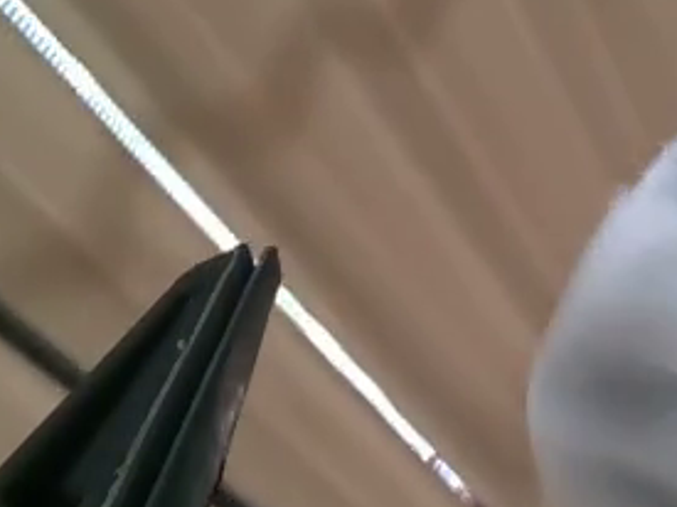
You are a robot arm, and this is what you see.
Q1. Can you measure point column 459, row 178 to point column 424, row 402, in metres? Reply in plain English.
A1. Measured in 3D, the distance from point column 459, row 178 to point column 424, row 402 is 0.305 metres.

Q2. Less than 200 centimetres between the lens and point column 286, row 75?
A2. yes

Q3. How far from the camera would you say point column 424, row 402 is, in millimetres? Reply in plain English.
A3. Point column 424, row 402 sits 1029 millimetres from the camera.

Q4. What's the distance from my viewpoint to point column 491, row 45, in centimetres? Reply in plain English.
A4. From where the picture was taken, point column 491, row 45 is about 84.7 centimetres away.

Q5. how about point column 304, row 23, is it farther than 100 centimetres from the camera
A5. no

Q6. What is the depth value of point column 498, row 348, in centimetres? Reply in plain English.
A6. Point column 498, row 348 has a depth from the camera of 101.7 centimetres.

